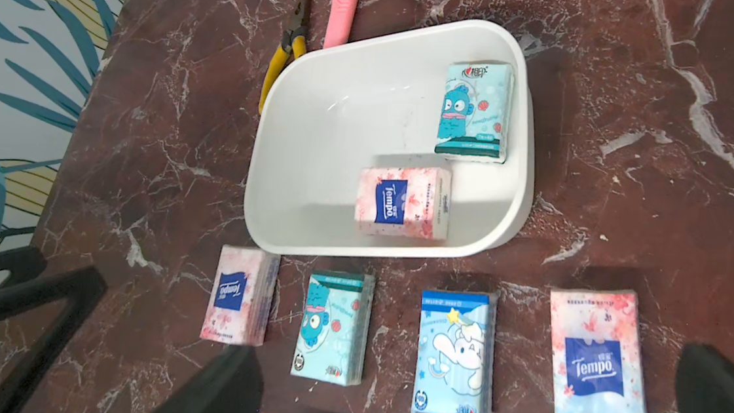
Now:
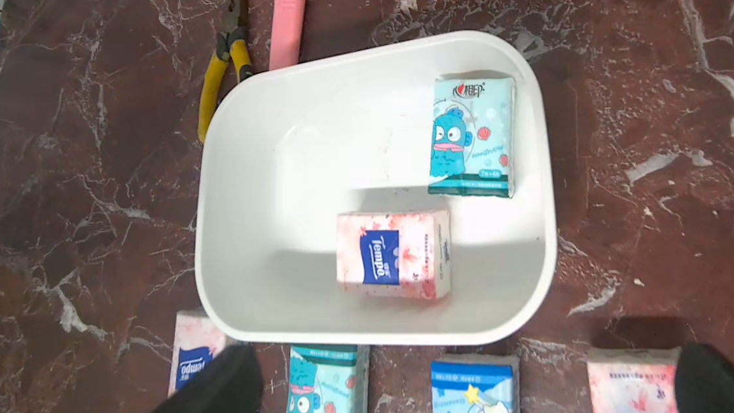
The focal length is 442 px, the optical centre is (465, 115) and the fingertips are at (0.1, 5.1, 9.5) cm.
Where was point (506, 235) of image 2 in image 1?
[494, 193]
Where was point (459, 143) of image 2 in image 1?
[462, 112]
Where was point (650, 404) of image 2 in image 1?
[598, 326]
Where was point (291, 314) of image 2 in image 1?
[315, 240]
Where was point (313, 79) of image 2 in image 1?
[353, 57]
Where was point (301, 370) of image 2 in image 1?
[316, 293]
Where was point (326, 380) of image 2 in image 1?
[335, 302]
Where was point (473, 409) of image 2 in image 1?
[452, 327]
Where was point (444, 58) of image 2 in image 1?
[456, 42]
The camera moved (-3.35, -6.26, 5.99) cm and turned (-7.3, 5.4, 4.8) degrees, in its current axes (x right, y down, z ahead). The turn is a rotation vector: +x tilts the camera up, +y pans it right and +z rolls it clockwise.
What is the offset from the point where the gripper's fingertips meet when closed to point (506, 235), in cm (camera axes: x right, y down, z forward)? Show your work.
In image 1: (494, 193)
Lens distortion: small
Without the rotation = (494, 193) rotated by (7.3, -5.4, -4.8) degrees = (456, 135)
Shift in y = 135 - 235 = -100 px
Pixels from centre = 135 - 115 = 20 px
Depth = (focal length * move down - pixels from centre * move ahead) / shift = (442 * (-6.26) - 20 * 5.99) / (-100) = (-2766.92 - 119.8) / (-100) = -2886.72 / (-100) = 28.9 cm
Right of the camera ~ 2.7 cm
Down from the camera ~ 7.3 cm
From the fingertips = (right, down, depth) - fingertips = (2.7, 7.3, 28.9) - (0.1, 5.1, 9.5) = (2.6, 2.2, 19.4) cm
Between the fingers? no
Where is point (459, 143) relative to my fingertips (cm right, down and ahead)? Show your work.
In image 1: (462, 112)
Lens distortion: small
Without the rotation = (462, 112) rotated by (7.3, -5.4, -4.8) degrees = (417, 57)
Shift in y = 57 - 143 = -86 px
Pixels from centre = 57 - 115 = -58 px
Depth = (focal length * move down - pixels from centre * move ahead) / shift = (442 * (-6.26) - (-58) * 5.99) / (-86) = (-2766.92 - (-347.42)) / (-86) = -2419.5 / (-86) = 28.1 cm
Right of the camera = (x - centre x) * depth / focal length = (459 - 465) * 28.1 / 442 = -0.4 cm
Down from the camera = (y - centre y) * depth / focal length = (143 - 115) * 28.1 / 442 = 1.8 cm
From the fingertips = (right, down, depth) - fingertips = (-0.4, 1.8, 28.1) - (0.1, 5.1, 9.5) = (-0.5, -3.3, 18.6) cm
Between the fingers? no
